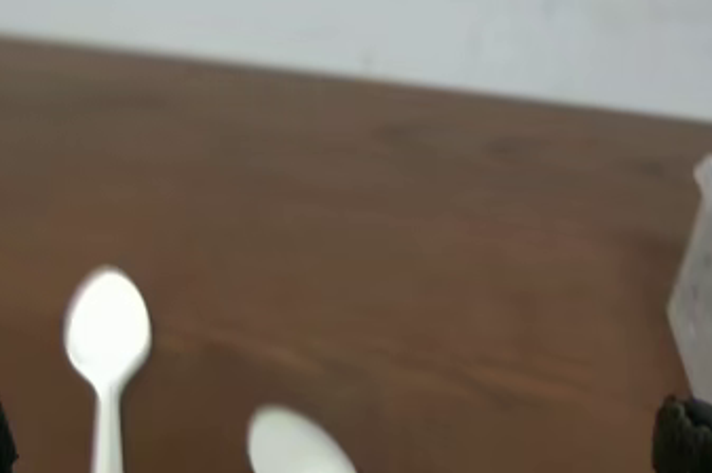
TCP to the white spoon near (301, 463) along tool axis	127 mm.
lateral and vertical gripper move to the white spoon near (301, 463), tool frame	Left: 9 mm, down: 145 mm.
